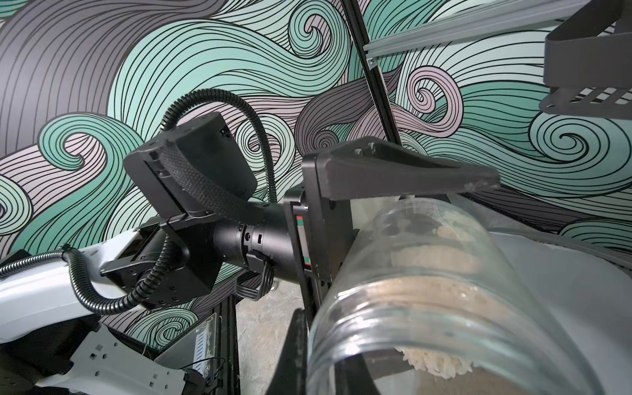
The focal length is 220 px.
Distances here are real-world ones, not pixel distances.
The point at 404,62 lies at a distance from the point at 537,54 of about 27 cm.
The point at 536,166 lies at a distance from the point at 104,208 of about 93 cm.
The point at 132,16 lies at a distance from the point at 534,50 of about 71 cm.
